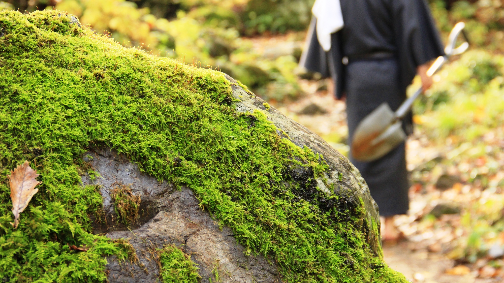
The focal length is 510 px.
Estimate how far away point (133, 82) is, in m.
1.152
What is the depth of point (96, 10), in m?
3.116
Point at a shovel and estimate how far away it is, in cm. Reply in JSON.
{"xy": [390, 121], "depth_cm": 237.3}
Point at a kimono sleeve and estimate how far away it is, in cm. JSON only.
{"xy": [324, 59], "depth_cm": 268.2}
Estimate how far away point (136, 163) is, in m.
1.109
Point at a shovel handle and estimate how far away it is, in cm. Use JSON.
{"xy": [437, 65], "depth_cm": 259.0}
